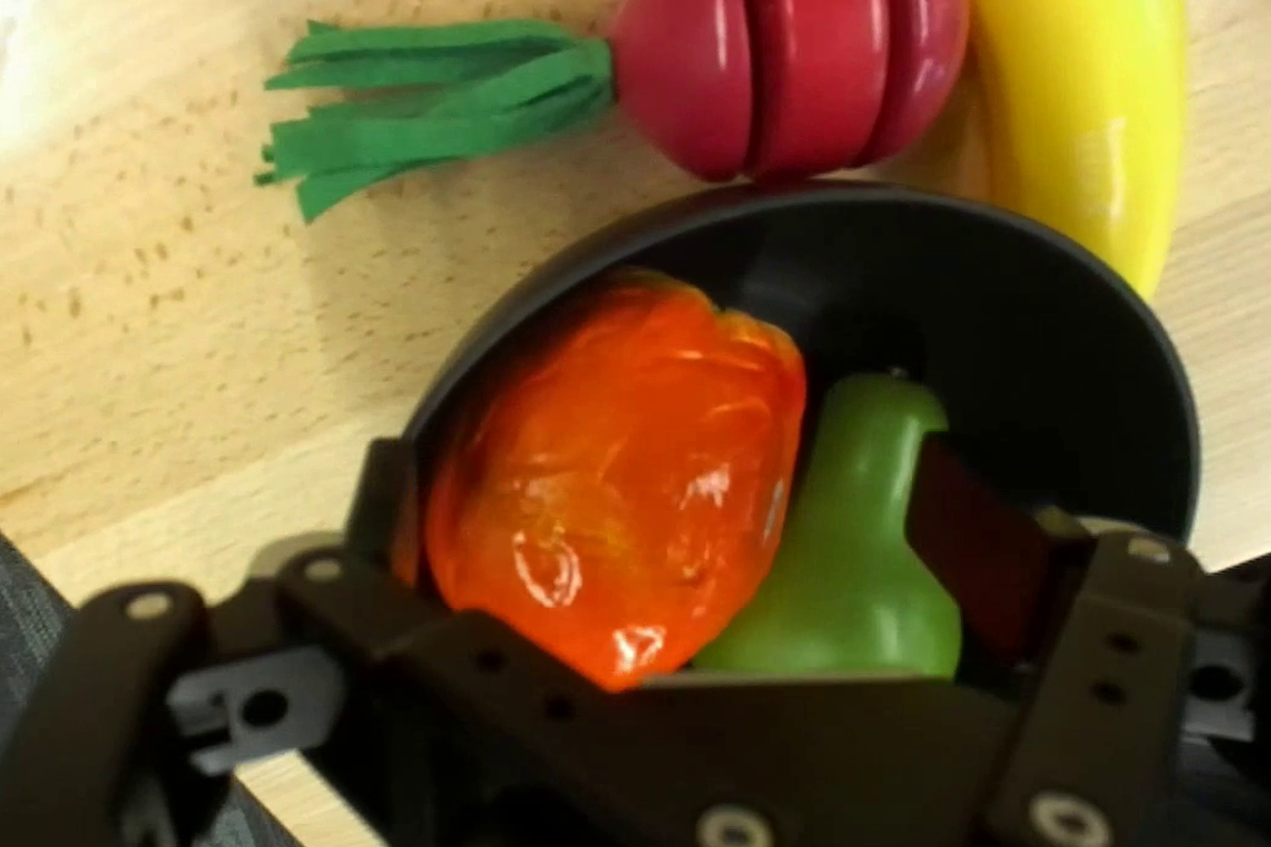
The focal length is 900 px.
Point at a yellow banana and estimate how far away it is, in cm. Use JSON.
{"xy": [1093, 135], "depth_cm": 16.7}
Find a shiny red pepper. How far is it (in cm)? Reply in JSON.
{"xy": [615, 477], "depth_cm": 16.3}
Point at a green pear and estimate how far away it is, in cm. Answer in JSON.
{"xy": [865, 541], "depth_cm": 19.4}
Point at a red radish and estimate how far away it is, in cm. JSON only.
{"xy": [823, 86], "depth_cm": 15.2}
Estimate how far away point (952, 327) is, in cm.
19.7
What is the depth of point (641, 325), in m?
0.165
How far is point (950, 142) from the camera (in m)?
0.203
